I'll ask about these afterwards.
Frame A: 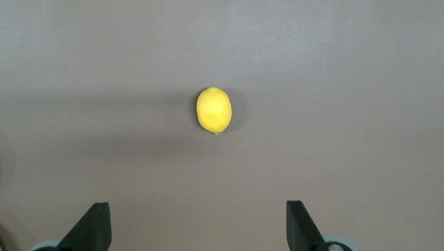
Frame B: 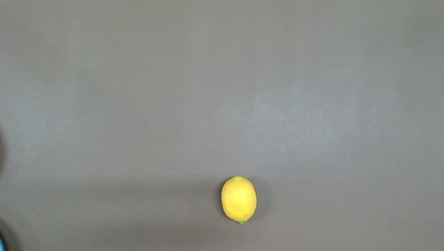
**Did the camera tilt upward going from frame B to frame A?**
no

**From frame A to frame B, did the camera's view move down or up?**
up

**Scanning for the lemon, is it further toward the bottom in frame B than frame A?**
yes

